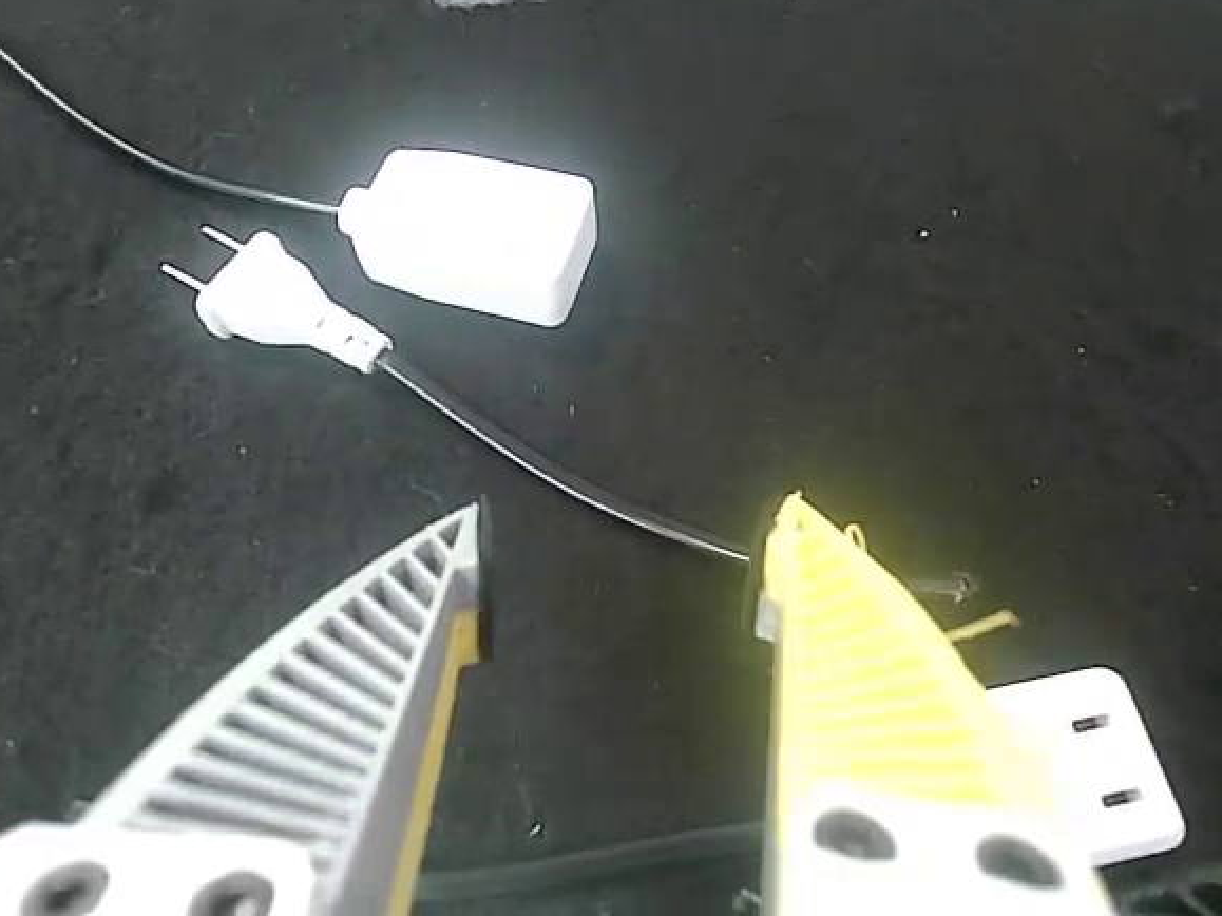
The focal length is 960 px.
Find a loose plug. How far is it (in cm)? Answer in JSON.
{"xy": [279, 298], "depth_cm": 20.5}
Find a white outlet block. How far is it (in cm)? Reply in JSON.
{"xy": [467, 235], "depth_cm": 20.3}
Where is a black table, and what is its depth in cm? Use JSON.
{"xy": [955, 159], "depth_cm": 24.4}
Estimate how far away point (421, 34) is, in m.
0.260
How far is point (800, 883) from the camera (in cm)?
6.4
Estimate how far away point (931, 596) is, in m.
0.190
